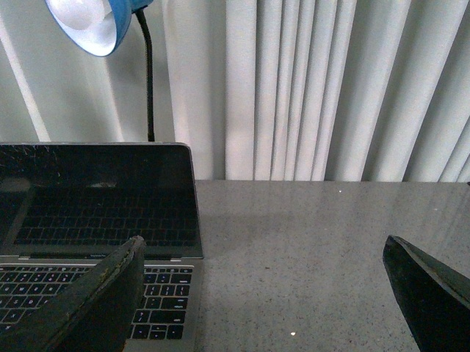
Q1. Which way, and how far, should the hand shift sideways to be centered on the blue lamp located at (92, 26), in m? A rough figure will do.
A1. I'd say 0.18 meters left.

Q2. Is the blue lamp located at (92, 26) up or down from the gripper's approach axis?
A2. The gripper should go up.

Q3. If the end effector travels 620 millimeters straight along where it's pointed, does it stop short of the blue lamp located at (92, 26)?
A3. No.

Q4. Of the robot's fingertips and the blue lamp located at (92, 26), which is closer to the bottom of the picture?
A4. The robot's fingertips are nearer the bottom of the picture than the blue lamp located at (92, 26).

